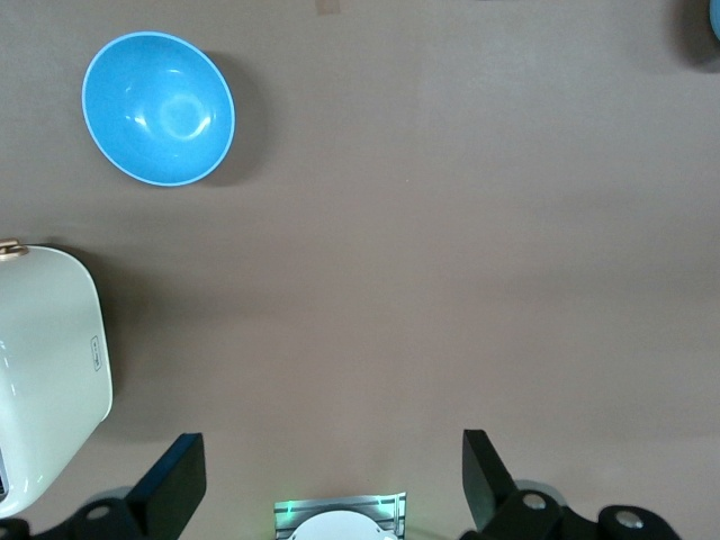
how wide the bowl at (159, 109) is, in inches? That'd be about 5 in.
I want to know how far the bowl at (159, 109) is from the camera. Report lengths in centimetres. The camera is 44 cm from the bowl at (159, 109).
